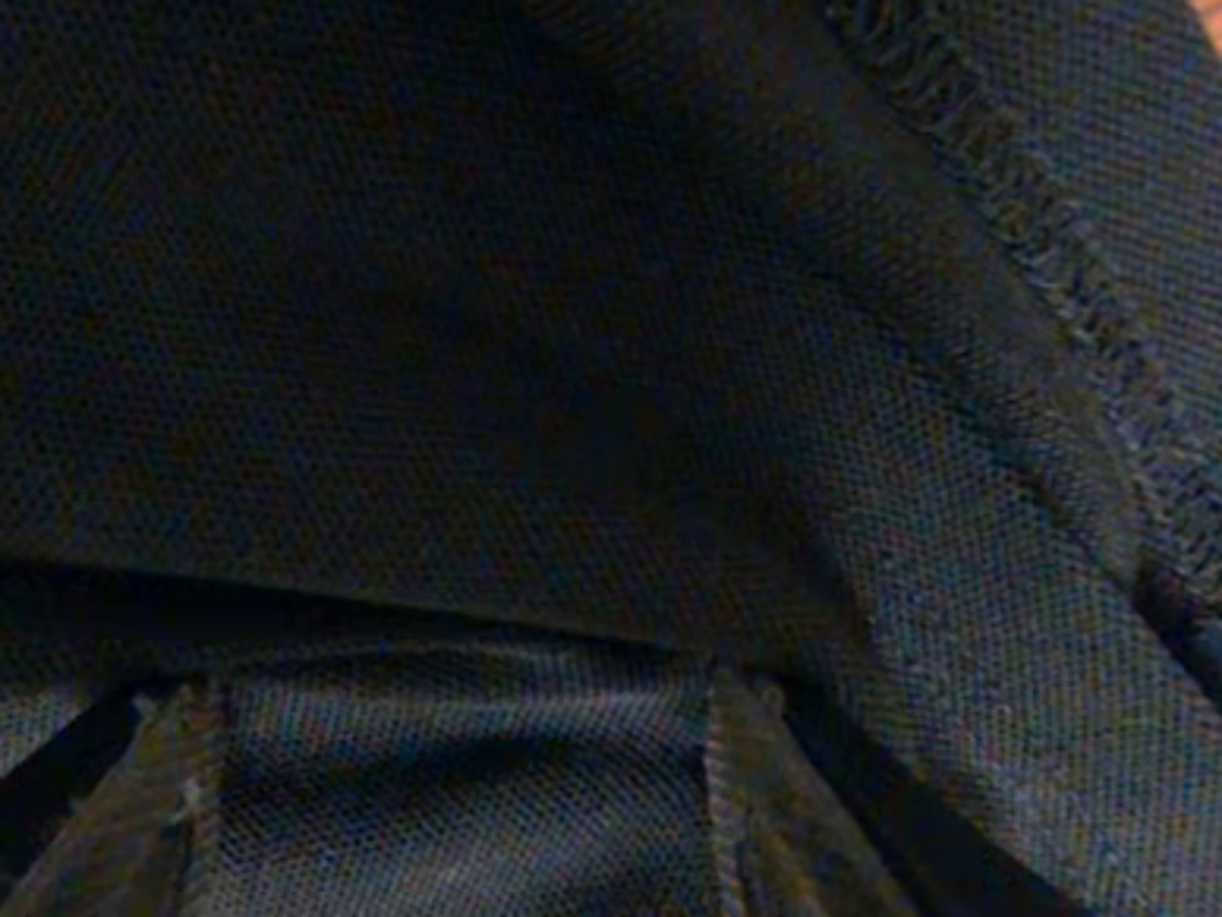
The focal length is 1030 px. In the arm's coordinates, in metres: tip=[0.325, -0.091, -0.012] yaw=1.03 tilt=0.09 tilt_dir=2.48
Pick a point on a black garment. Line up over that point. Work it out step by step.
Black garment: pixel (272, 228)
Where the gripper would land: (467, 720)
Gap right in the image ≈ -0.015 m
Gap up in the image ≈ 0.047 m
Image right, in the arm's axes = (cos(yaw), sin(yaw)) = (cos(1.03), sin(1.03)) = (0.515, 0.857)
Image up, in the arm's axes = (-sin(yaw), cos(yaw)) = (-0.857, 0.515)
Move = gap right × image right + gap up × image up = -0.015 × (0.515, 0.857) + 0.047 × (-0.857, 0.515) = (-0.048, 0.011) m
Target = tip + move = (0.325, -0.091) + (-0.048, 0.011) = (0.277, -0.080) m
Distance to move = √((-0.048)² + 0.011²) = 0.049 m
Already lined up (within 0.02 m)? 0.049 ≥ 0.02, so no
